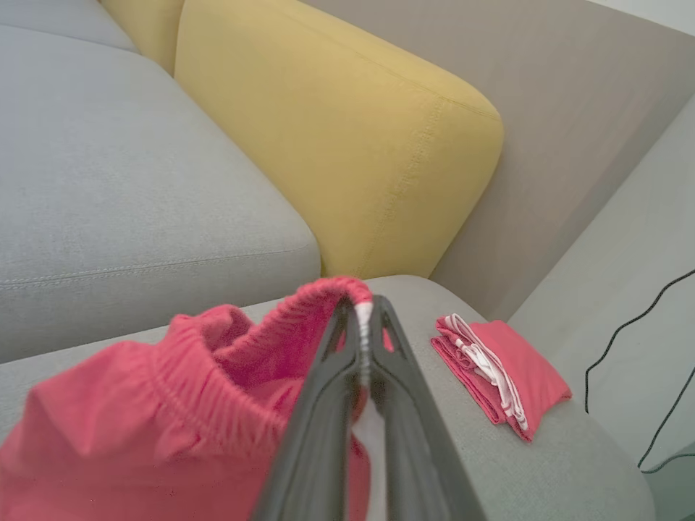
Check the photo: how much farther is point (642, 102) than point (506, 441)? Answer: 6.9 in
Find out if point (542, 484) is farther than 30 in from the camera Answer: no
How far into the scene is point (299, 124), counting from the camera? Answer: 30.6 in
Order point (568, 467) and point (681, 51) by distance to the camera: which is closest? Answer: point (568, 467)
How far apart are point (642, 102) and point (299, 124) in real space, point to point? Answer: 25.0 in
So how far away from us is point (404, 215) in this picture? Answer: 26.8 in
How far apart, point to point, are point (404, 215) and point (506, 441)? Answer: 16.6 in
